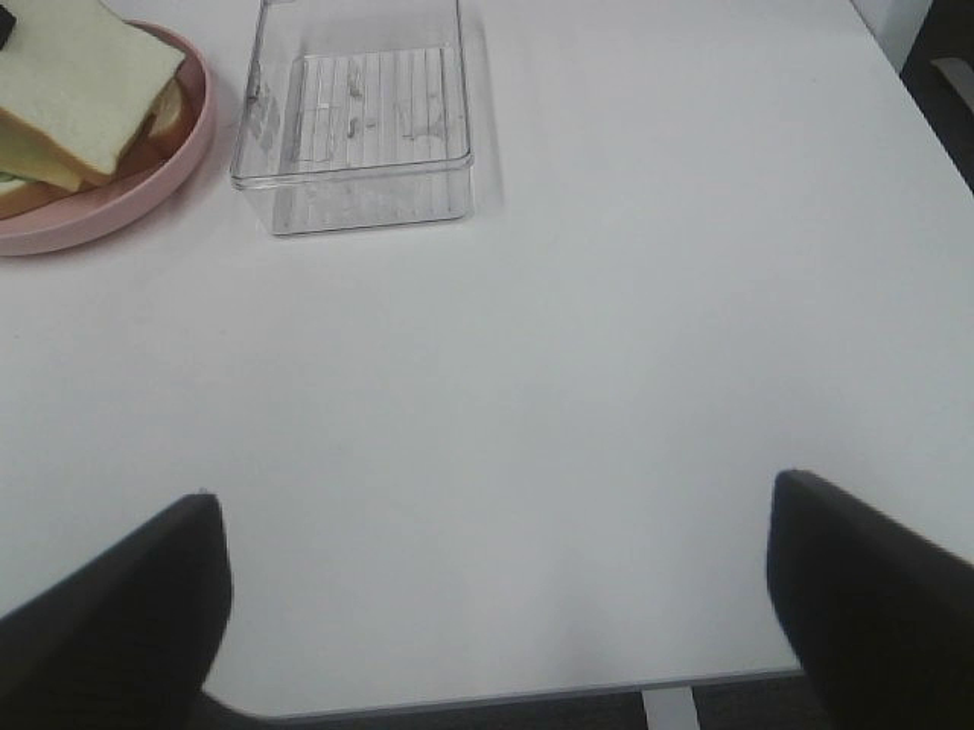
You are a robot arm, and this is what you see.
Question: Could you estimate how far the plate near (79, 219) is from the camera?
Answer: 0.430 metres.

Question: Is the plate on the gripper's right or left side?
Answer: Left.

